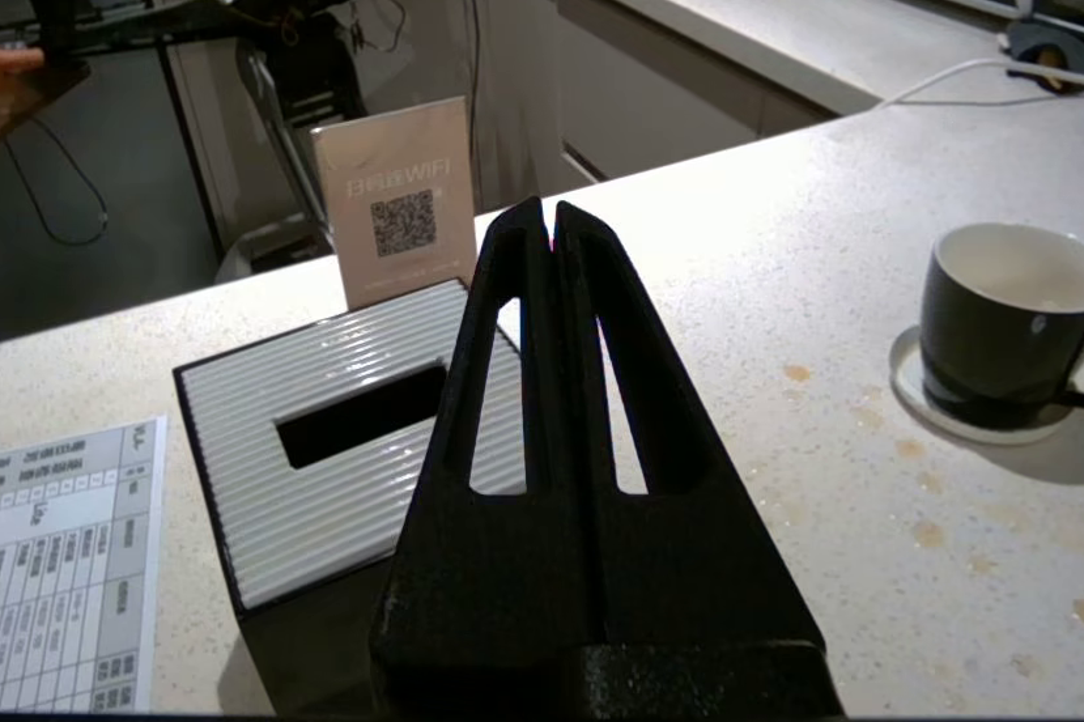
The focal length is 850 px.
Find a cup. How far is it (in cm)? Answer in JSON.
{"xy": [1019, 322], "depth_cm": 43.9}
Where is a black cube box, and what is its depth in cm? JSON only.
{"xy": [330, 423], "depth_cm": 32.2}
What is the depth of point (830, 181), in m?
0.738
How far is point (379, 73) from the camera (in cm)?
184.7
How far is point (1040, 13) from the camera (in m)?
0.905
